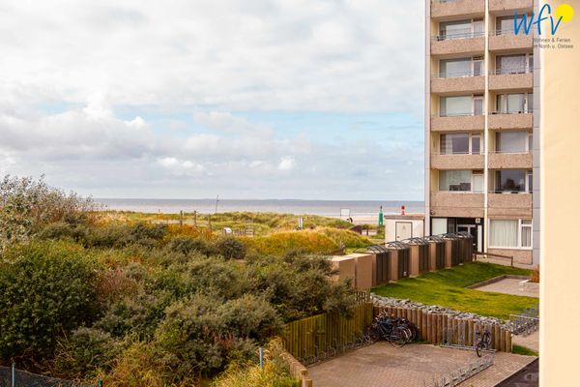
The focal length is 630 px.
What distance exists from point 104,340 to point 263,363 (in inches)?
157

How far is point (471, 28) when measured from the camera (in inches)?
2028

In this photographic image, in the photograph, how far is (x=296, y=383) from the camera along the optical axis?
522 inches

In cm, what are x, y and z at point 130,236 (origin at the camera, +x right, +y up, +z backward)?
(-722, -195, -2839)

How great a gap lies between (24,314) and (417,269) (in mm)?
25602

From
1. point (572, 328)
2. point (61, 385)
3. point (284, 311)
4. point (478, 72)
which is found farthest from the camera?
point (478, 72)

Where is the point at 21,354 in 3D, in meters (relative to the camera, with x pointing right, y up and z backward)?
(-6.91, -4.15, -16.12)

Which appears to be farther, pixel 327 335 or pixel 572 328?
pixel 327 335

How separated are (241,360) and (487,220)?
38652 mm

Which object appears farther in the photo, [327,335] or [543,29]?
[327,335]

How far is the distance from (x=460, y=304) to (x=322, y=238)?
17.9m

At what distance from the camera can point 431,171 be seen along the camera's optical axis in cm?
5212

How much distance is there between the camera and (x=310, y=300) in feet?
68.5

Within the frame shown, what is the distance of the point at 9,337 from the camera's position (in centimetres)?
1555

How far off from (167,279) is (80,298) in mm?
2904

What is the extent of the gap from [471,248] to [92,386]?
118 feet

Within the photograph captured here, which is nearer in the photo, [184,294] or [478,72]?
[184,294]

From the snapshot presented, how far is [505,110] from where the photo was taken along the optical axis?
49781 millimetres

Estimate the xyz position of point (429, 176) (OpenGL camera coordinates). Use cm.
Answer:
(1162, 141, -5203)

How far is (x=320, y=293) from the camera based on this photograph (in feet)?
68.5

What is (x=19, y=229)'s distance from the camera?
60.0 ft

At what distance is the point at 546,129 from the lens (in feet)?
15.3

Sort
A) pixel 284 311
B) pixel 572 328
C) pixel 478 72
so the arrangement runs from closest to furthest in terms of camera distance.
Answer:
1. pixel 572 328
2. pixel 284 311
3. pixel 478 72
